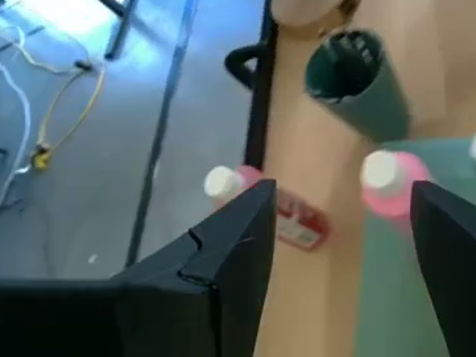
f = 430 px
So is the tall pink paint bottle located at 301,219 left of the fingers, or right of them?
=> left
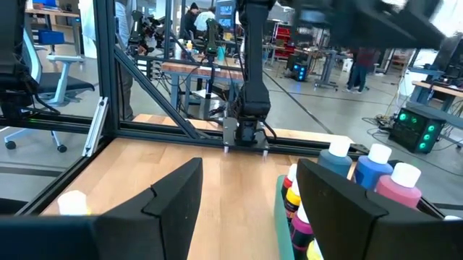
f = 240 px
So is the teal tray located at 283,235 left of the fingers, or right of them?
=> right
